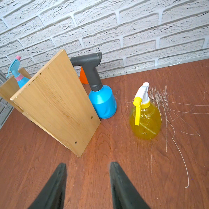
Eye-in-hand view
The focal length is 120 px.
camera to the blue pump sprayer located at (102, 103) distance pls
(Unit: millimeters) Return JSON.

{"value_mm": 410}

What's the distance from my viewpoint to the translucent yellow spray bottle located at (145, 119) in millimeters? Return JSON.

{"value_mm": 341}

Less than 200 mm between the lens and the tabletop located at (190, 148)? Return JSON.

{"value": false}

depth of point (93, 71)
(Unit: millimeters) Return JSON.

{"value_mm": 352}

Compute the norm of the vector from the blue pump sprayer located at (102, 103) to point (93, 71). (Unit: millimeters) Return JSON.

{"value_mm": 108}

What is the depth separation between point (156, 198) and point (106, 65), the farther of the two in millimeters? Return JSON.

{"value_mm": 308}

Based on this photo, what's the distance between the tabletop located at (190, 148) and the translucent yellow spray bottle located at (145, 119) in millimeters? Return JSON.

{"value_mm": 148}

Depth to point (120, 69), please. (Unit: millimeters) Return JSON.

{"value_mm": 632}

